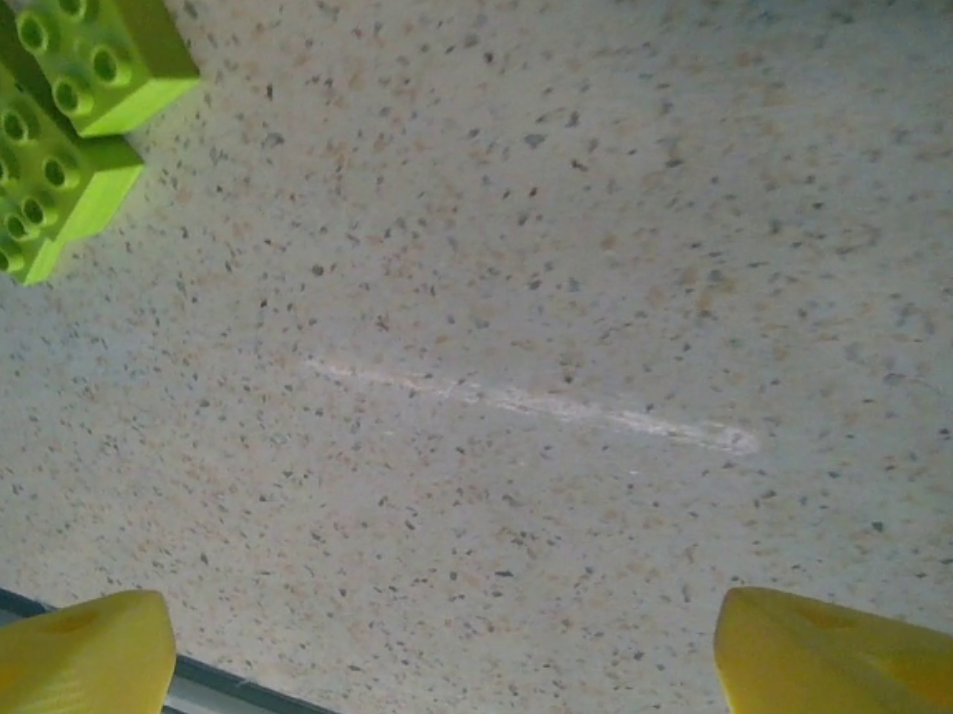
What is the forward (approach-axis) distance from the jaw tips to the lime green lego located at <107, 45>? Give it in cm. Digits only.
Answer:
10.6
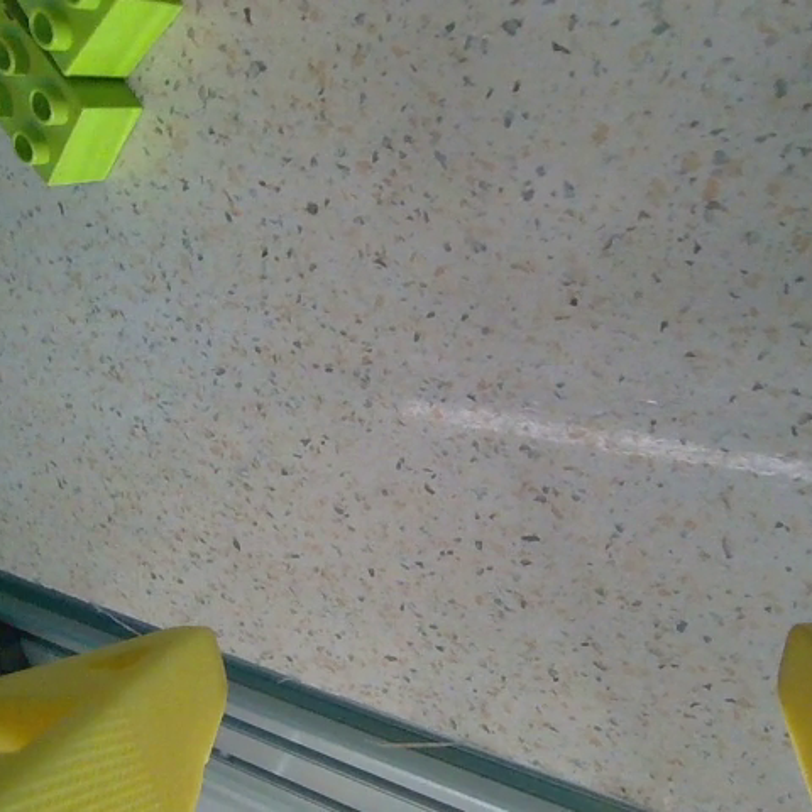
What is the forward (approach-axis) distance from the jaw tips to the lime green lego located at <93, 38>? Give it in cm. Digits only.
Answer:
11.9
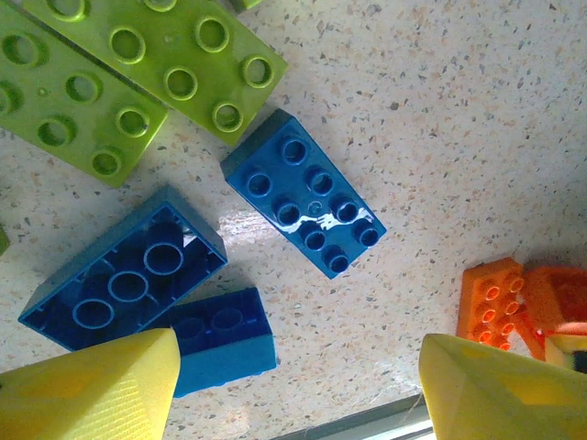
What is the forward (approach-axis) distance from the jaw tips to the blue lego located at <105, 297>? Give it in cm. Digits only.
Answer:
2.9
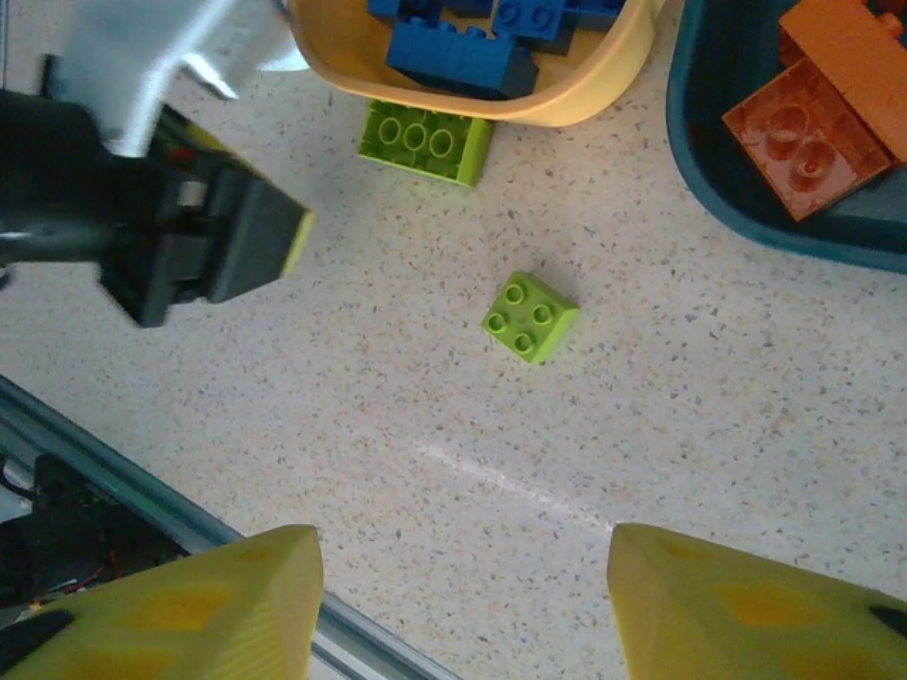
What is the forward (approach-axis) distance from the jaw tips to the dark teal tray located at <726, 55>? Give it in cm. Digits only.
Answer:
15.7
